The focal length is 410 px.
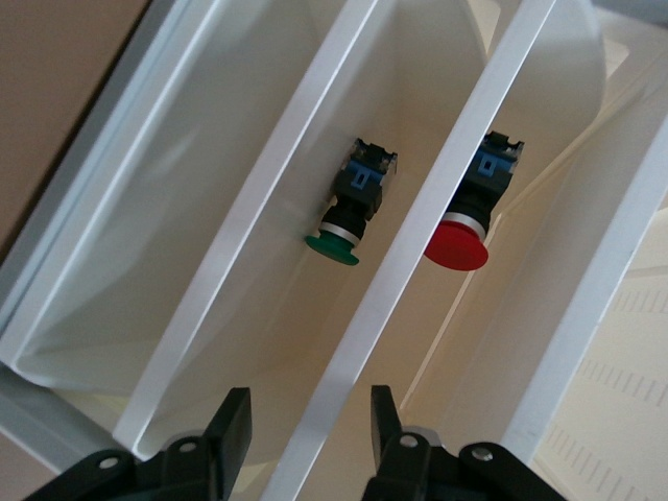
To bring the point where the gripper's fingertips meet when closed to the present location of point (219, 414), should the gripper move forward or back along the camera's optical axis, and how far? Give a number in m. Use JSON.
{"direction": "back", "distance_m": 0.028}

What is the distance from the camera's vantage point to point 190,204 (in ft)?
0.77

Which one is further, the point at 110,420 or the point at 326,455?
the point at 326,455

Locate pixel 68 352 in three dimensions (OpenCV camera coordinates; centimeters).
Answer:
(-13.5, 4.9, 20.2)

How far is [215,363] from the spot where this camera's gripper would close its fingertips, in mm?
62

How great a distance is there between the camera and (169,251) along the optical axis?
0.790 feet

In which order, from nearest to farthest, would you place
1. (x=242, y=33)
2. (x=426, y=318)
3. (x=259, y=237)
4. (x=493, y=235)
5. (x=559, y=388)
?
(x=559, y=388) < (x=259, y=237) < (x=242, y=33) < (x=493, y=235) < (x=426, y=318)

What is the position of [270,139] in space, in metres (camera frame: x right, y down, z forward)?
(-0.026, -0.046, 0.160)

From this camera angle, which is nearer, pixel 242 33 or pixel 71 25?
pixel 71 25

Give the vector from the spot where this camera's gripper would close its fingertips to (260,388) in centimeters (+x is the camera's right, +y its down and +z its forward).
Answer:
(-4.3, 3.0, 11.5)

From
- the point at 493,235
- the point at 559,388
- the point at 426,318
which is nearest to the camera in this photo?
the point at 559,388

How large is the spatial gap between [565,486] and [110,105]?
0.30 metres

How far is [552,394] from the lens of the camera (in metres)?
0.14

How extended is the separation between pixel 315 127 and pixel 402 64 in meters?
0.12

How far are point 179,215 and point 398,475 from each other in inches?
7.41

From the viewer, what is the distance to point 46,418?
0.17 meters

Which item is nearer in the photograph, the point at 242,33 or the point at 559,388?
the point at 559,388

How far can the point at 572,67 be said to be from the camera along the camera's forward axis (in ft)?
0.65

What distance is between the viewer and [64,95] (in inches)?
6.51

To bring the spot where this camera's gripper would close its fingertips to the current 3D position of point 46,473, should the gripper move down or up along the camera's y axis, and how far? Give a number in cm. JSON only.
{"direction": "down", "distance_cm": 9.0}

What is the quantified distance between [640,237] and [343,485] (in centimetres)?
16.7

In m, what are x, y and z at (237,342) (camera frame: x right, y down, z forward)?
(-0.053, 0.047, 0.216)

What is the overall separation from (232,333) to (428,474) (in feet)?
0.41

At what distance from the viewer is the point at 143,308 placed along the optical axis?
24.4 centimetres

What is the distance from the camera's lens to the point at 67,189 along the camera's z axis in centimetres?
17.2

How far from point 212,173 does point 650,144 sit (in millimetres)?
210

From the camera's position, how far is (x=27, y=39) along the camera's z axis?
0.474 ft
